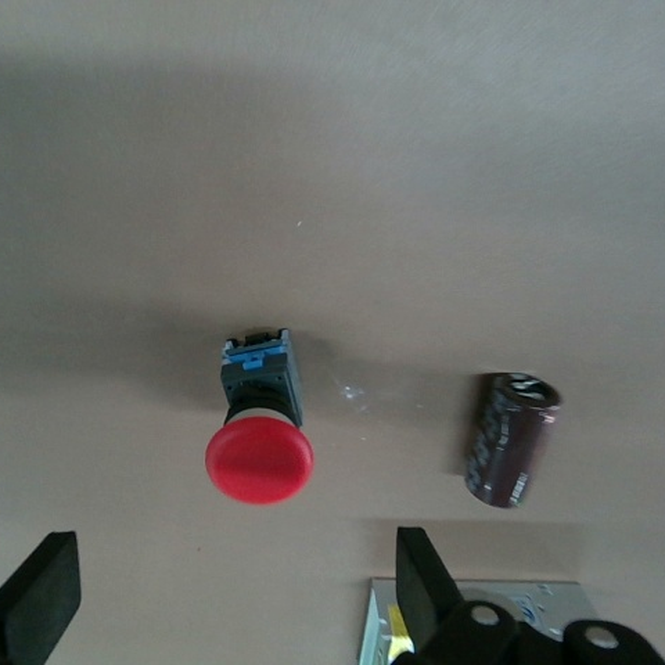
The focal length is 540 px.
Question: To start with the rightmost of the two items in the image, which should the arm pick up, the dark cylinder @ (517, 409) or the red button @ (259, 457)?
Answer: the dark cylinder

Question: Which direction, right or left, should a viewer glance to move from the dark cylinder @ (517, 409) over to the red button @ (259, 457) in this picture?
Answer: left

